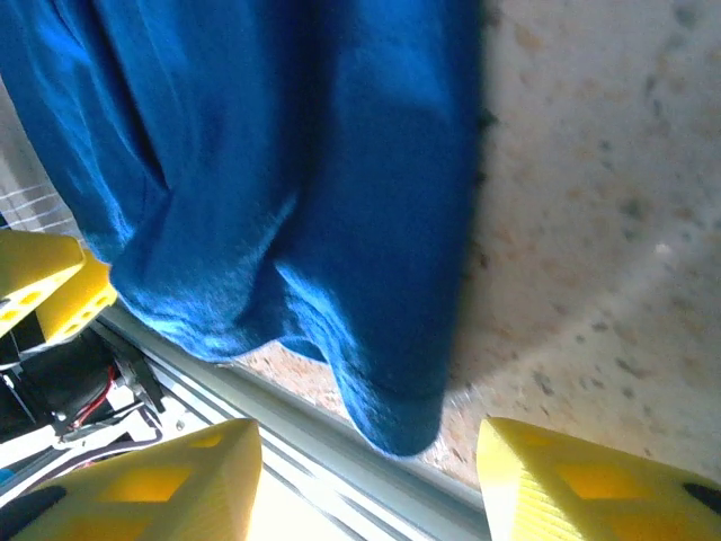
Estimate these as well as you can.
How far is pixel (495, 425) from me, looking through this camera?
84 mm

Camera distance of pixel (290, 140)?
86 mm

How far back from the lens is pixel (592, 391)?
78 mm

What's the distance to pixel (85, 194) from the camera position?
207 mm

Please verify whether the lens is less than 50 mm from pixel (406, 301). Return a boolean.
false

How do pixel (410, 107) and pixel (317, 448) compare, which is closer to the camera?
pixel (410, 107)

how far is it pixel (592, 391) to pixel (406, 301)
37 mm

